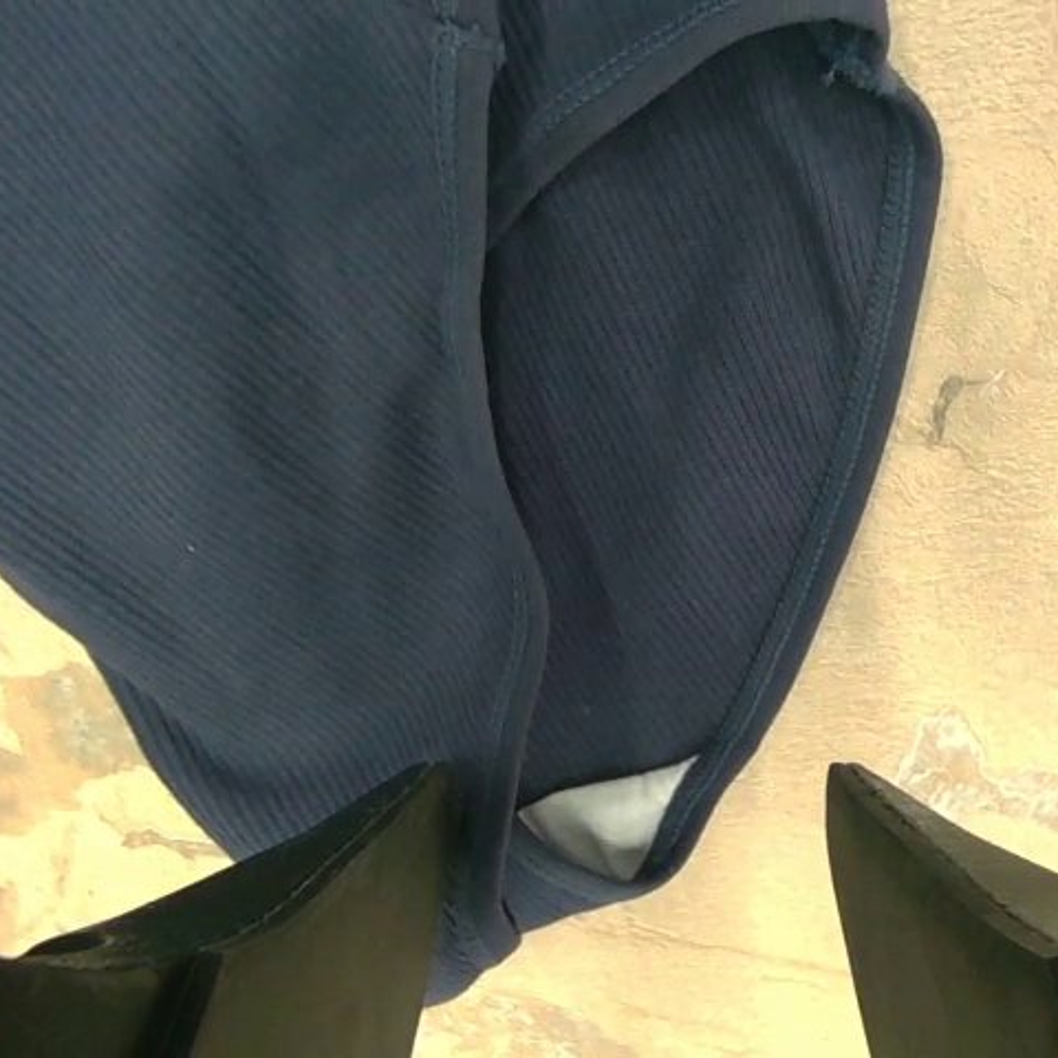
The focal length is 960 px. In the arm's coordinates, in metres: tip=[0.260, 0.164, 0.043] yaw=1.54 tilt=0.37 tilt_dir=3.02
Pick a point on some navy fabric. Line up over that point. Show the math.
Navy fabric: at (358, 318)
Spot straight below the gripper: (630, 669)
Gap right in the image ≈ -0.041 m
Gap up in the image ≈ 0.066 m
Image right, in the arm's axes = (cos(yaw), sin(yaw)) = (cos(1.54), sin(1.54)) = (0.031, 1.000)
Image up, in the arm's axes = (-sin(yaw), cos(yaw)) = (-1.000, 0.031)
Move = gap right * image right + gap up * image up = -0.041 * (0.031, 1.000) + 0.066 * (-1.000, 0.031) = (-0.067, -0.039) m
New position = tip + move = (0.260, 0.164) + (-0.067, -0.039) = (0.193, 0.125) m
Length of the move = sqrt((-0.067)^2 + (-0.039)^2) = 0.078 m
Lined up to begin with (within 0.02 m)? 0.078 >= 0.02, so no
